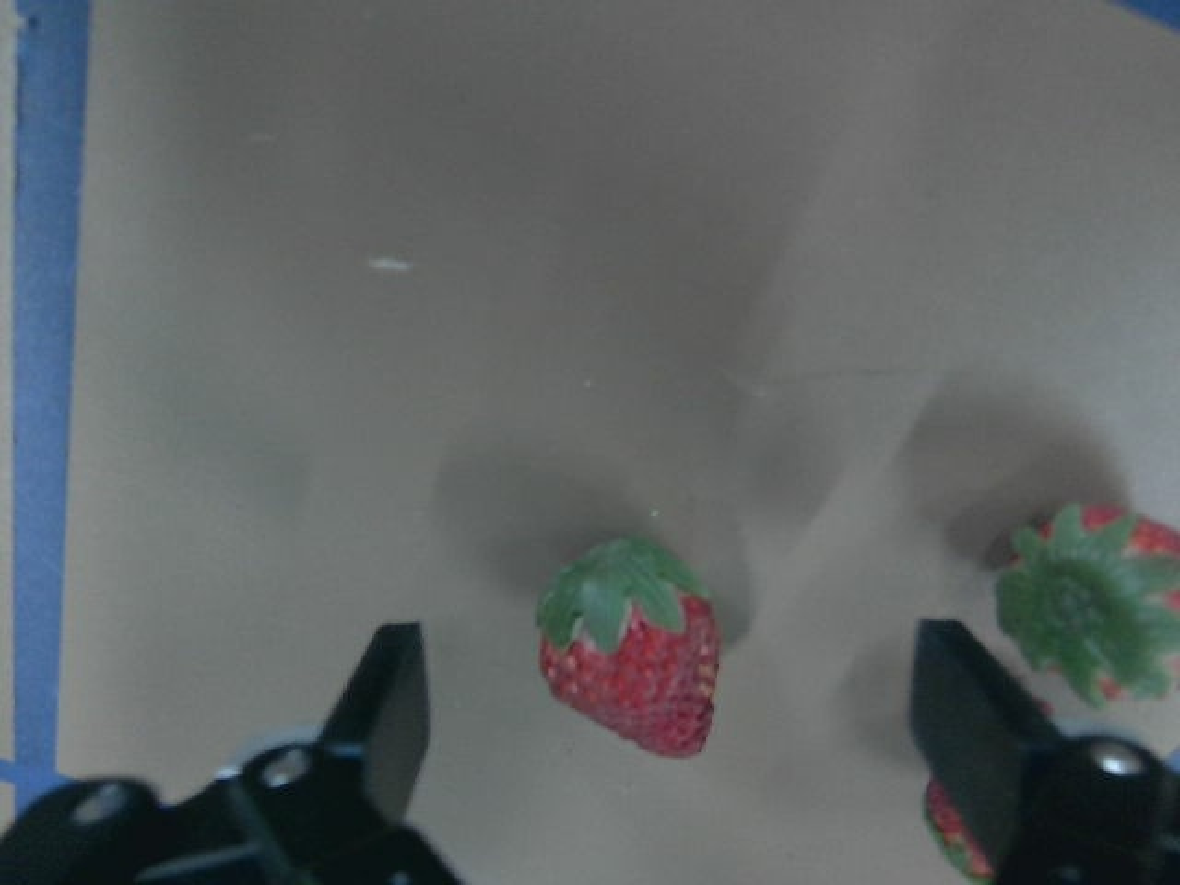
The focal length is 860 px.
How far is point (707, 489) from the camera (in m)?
0.151
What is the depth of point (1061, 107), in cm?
11.4
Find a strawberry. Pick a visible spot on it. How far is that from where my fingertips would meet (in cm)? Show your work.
Where the fingertips would meet: at (666, 648), depth ≈ 15.9 cm
Strawberry: at (624, 616), depth ≈ 13.9 cm
Forward = object depth - fingertip depth = 13.9 - 15.9 = -2.0 cm
Right of the fingertips ≈ -0.8 cm
Down from the fingertips ≈ -1.0 cm
Straight-line distance = sqrt(forward^2 + right^2 + down^2) = sqrt((-2.0)^2 + (-0.8)^2 + (-1.0)^2) = 2.4 cm
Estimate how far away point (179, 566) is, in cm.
16.7
